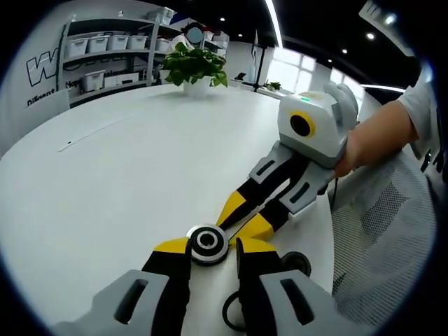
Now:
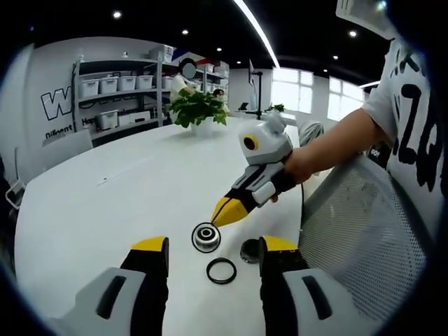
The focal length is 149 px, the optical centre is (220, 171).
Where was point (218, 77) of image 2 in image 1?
[216, 46]
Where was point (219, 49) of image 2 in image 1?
[222, 19]
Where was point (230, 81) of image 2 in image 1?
[228, 52]
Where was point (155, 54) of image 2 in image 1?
[153, 16]
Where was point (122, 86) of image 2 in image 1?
[112, 45]
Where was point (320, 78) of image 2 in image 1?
[323, 67]
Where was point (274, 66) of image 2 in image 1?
[276, 45]
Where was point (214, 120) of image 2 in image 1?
[212, 81]
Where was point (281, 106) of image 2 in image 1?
[278, 84]
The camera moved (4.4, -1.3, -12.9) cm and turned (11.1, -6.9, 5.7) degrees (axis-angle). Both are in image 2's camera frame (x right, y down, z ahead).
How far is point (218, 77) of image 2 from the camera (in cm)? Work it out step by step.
Same point in image 1: (216, 46)
Lens distortion: too large to triangulate
Depth ≈ 375.1 cm
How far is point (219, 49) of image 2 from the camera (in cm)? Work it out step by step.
Same point in image 1: (222, 19)
Lens distortion: too large to triangulate
Depth ≈ 347.0 cm
